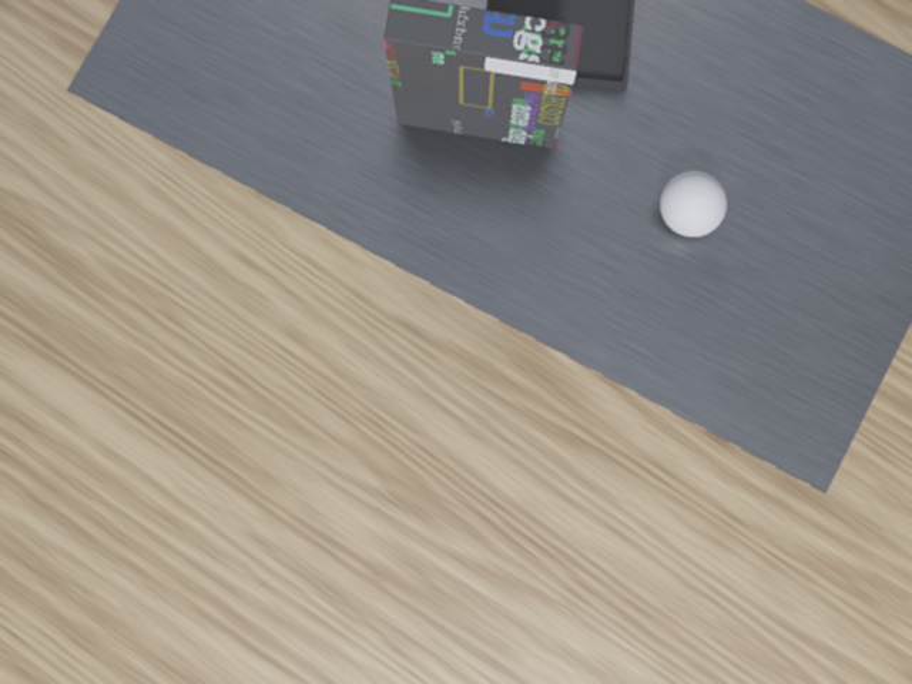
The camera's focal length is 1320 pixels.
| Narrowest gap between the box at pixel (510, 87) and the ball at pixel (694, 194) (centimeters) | 7 |
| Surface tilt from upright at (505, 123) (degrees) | 0 |
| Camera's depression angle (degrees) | 83 |
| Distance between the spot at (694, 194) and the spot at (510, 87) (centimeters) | 14 |
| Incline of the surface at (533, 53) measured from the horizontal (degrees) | 1 |
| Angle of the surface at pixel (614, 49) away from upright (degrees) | 90 |
